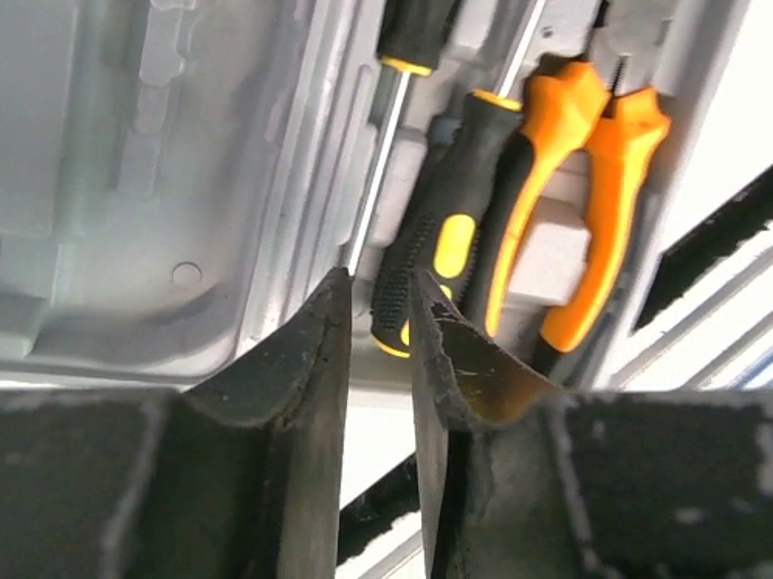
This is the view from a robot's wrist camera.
The distance separating the seated screwdrivers at x=453, y=231 from the fingertips is 37 mm.
